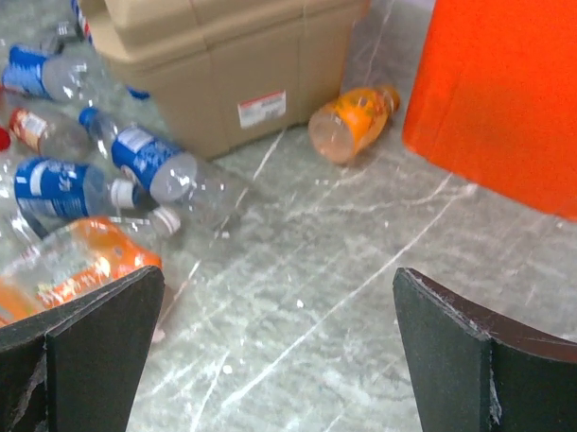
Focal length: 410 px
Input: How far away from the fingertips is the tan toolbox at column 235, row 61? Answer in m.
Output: 0.274 metres.
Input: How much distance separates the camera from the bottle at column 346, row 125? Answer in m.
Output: 0.426 metres.
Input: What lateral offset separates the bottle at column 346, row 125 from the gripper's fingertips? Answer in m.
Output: Right: 0.059 metres.
